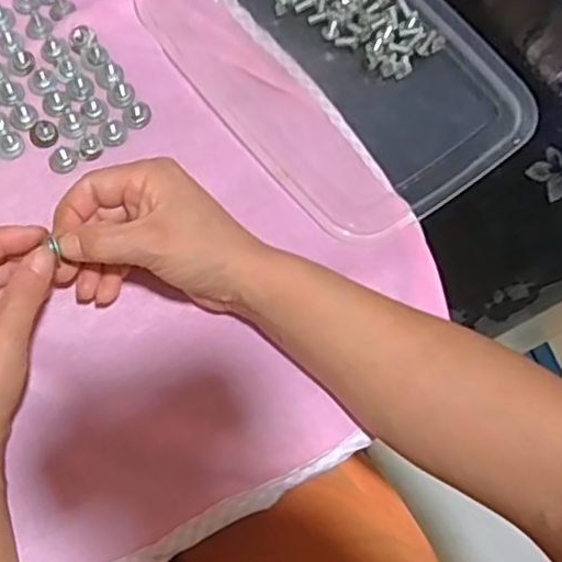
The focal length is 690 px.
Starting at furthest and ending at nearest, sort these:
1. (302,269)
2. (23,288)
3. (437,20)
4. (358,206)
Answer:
(437,20) → (358,206) → (302,269) → (23,288)

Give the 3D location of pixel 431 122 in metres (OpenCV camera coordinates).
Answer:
(0.090, -0.096, 0.475)

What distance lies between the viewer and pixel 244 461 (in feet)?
1.219

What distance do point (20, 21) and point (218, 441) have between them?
12.10 inches

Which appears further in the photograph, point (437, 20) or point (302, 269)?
point (437, 20)

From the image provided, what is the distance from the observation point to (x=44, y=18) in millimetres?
463

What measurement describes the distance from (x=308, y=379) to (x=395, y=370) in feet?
0.182

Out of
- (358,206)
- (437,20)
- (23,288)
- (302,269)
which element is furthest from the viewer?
(437,20)

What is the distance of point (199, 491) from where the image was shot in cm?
36.1

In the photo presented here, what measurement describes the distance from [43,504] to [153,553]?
0.065 metres

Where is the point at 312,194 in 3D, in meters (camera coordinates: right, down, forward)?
(0.016, -0.051, 0.446)

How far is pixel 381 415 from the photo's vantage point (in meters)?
0.371

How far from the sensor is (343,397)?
0.384 metres

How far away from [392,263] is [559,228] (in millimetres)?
115

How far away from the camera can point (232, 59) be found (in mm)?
471

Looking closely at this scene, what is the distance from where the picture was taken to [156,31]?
1.544 feet

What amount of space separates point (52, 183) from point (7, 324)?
0.426 ft

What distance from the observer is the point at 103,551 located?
341 millimetres

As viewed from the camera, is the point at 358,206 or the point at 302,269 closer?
the point at 302,269

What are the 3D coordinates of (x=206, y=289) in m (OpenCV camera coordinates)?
(-0.041, 0.005, 0.367)

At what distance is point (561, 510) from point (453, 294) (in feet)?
0.457

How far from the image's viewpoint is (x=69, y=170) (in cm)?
42.7

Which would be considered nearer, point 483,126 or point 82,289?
point 82,289
